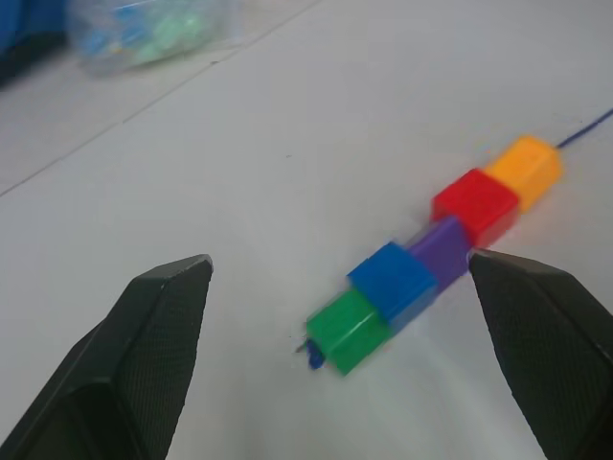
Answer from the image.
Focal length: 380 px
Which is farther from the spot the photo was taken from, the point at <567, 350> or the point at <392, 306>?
the point at <392, 306>

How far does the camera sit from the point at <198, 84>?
33.8 centimeters

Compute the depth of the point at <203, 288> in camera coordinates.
9.6 centimeters

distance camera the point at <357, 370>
17.6 centimeters

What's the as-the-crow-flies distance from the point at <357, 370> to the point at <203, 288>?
10.8 centimeters

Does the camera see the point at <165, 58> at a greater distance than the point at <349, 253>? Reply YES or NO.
YES

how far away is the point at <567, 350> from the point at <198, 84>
34.2 centimeters

